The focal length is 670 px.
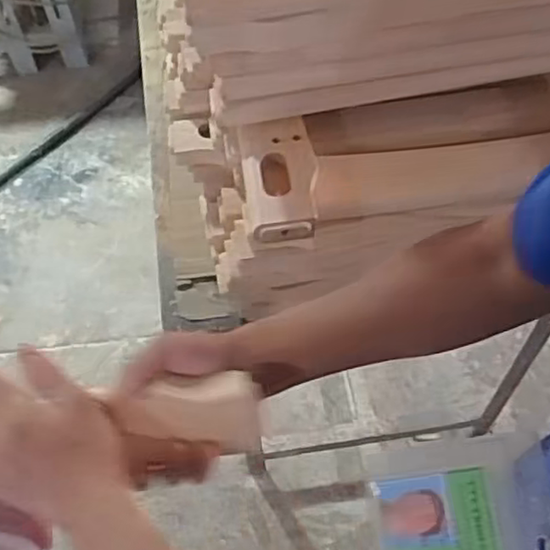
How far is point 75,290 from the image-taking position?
1.81 metres

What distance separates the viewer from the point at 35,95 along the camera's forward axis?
7.335ft

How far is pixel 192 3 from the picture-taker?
594 mm

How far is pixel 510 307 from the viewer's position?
1.727 ft

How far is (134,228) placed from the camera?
190.0 centimetres

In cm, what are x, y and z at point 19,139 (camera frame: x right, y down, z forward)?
(-83.7, -44.4, 216.3)

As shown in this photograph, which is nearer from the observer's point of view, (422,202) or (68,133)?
(422,202)

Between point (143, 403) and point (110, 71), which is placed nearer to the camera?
point (143, 403)

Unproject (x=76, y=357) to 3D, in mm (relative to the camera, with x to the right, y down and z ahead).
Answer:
(-501, 209, 1665)

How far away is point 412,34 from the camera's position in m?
0.66

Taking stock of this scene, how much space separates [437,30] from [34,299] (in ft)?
4.68

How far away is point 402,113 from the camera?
0.74 meters

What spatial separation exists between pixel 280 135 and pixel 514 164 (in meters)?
0.24

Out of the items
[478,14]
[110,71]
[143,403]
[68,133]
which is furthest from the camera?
[110,71]

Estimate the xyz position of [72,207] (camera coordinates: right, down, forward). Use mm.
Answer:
(-611, -204, 1992)

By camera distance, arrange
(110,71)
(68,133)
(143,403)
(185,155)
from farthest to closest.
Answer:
(110,71) → (68,133) → (185,155) → (143,403)

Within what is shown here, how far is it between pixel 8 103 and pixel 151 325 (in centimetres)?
104.7

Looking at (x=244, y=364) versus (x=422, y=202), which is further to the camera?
(x=422, y=202)

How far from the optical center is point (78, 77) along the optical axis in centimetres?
226.9

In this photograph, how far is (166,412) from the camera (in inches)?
20.30

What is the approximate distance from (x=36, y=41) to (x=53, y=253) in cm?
78.7

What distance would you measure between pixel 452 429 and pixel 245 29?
1.10 m

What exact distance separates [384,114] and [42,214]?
1.50 m
